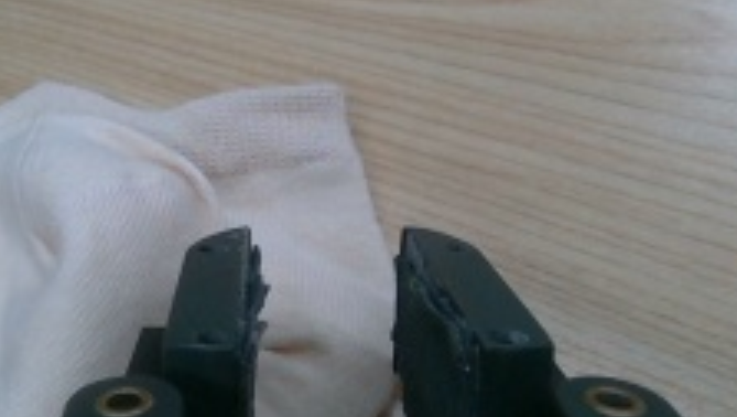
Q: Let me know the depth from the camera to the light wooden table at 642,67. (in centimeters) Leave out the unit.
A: 14.5
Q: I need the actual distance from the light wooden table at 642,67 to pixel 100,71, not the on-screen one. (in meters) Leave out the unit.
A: 0.112
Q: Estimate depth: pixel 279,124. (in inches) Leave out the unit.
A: 5.0
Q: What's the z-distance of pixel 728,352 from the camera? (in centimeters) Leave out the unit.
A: 11.5
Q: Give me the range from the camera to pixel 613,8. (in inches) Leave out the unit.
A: 6.1
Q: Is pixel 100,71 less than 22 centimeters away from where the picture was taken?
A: Yes.
